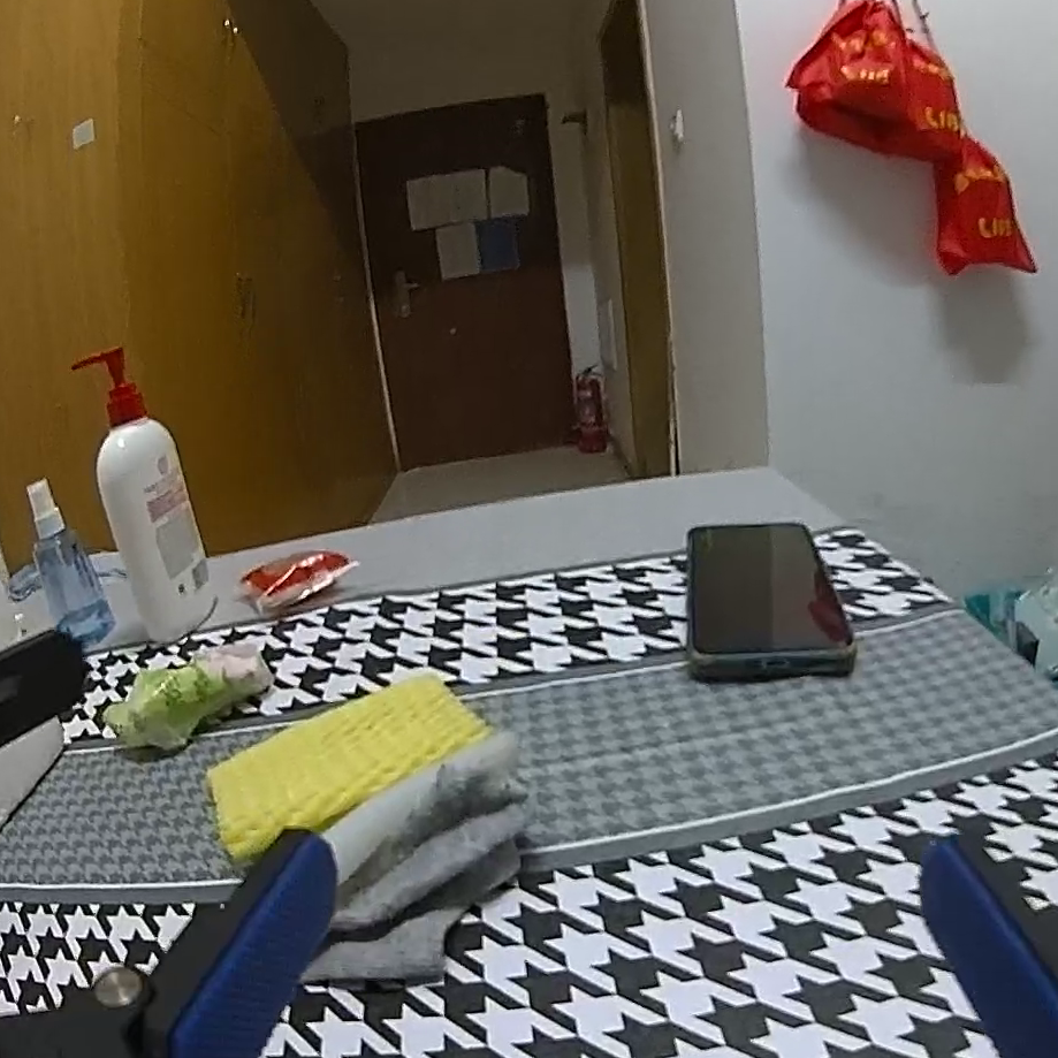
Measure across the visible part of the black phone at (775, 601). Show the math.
True span ≈ 7.7 cm
Opposite edges: (687, 604), (840, 600)
Apparent span = √((840 − 687)² + (604 − 600)²) = 153 px
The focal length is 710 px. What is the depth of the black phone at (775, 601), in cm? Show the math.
Depth = focal length × true span / apparent span = 710 × 7.7 / 153 = 35.7 cm
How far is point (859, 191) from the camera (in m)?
1.120
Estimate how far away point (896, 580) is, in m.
0.383
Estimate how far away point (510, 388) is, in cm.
370.6
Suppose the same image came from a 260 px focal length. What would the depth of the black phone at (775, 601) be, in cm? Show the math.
Depth = focal length × true span / apparent span = 260 × 7.7 / 153 = 13.1 cm
